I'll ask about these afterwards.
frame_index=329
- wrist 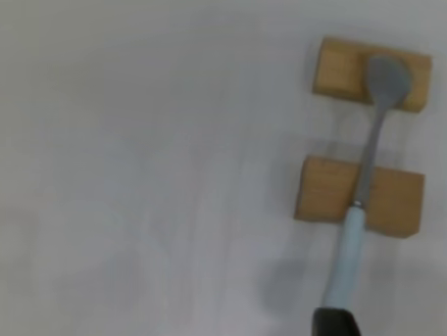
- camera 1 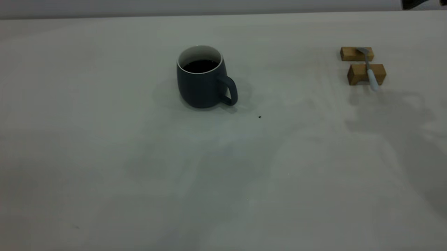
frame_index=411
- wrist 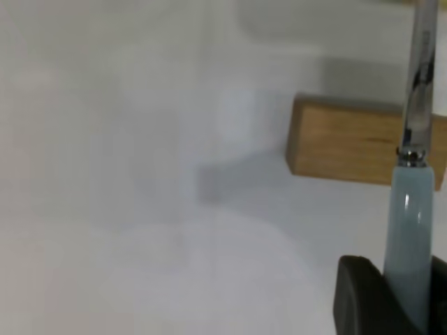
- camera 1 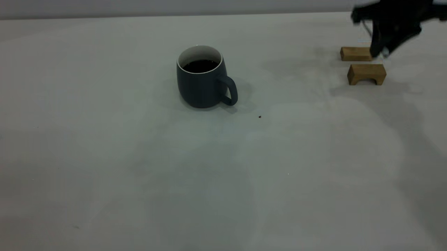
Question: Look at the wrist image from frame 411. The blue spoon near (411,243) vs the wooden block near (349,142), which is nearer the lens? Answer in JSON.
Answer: {"result": "blue spoon"}

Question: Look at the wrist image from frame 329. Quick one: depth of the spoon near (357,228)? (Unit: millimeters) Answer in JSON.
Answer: {"result_mm": 302}

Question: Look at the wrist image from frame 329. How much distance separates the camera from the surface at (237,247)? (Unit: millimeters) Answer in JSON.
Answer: {"result_mm": 341}

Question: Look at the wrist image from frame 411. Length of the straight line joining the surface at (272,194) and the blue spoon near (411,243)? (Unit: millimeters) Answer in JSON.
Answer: {"result_mm": 122}

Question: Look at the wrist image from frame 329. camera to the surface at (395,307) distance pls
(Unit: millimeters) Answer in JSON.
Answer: {"result_mm": 331}

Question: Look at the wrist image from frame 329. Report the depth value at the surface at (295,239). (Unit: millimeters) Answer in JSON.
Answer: {"result_mm": 342}

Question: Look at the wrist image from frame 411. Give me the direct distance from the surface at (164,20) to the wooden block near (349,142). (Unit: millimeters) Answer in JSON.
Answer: {"result_mm": 104}

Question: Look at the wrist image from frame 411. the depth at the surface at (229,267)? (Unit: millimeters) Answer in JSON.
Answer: {"result_mm": 236}

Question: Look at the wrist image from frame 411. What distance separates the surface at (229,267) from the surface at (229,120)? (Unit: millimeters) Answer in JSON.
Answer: {"result_mm": 82}

